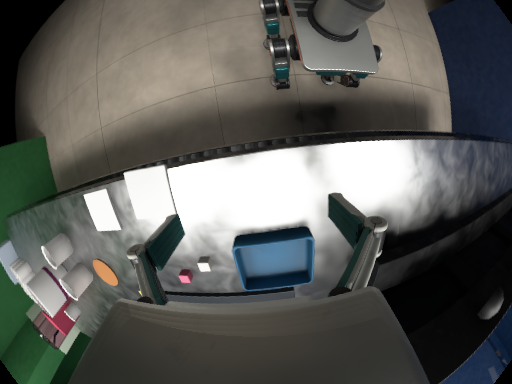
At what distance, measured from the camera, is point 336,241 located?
288 mm

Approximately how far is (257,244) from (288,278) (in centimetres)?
10.5

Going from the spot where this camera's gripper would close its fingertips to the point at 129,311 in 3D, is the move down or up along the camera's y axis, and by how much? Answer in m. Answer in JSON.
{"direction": "down", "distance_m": 0.019}

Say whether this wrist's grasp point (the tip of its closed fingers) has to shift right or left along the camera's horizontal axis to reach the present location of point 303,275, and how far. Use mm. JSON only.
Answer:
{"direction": "right", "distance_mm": 86}

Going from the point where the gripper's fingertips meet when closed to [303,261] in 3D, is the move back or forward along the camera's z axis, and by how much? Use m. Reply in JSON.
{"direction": "forward", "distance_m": 0.126}

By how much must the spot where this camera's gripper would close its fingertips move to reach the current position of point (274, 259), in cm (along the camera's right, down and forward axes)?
(3.4, 9.1, 12.4)

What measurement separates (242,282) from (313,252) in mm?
124

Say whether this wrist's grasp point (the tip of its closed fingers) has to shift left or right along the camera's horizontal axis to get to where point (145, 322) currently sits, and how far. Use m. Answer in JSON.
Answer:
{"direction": "left", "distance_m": 0.032}

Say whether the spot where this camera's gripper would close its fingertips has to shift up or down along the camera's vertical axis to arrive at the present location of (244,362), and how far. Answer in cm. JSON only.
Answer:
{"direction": "down", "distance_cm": 1.7}

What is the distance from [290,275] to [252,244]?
0.365 feet

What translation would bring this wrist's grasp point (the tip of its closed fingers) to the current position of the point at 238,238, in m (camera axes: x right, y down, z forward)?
(-0.023, 0.047, 0.098)

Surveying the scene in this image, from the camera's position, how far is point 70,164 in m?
1.14

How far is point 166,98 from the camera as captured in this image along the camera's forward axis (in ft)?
3.29

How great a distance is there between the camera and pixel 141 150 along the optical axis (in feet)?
3.67

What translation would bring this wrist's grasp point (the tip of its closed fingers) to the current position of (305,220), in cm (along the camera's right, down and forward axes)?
(7.9, 2.1, 10.3)

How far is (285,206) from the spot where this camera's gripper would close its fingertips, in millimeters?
106

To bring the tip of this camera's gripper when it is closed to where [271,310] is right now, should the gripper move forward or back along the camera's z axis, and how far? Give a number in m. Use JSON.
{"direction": "back", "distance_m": 0.126}

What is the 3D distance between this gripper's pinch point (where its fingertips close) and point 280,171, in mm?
100

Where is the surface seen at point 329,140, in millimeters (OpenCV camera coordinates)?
(115, -81, 266)

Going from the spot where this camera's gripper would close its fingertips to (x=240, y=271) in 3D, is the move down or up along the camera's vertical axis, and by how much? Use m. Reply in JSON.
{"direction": "down", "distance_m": 0.102}
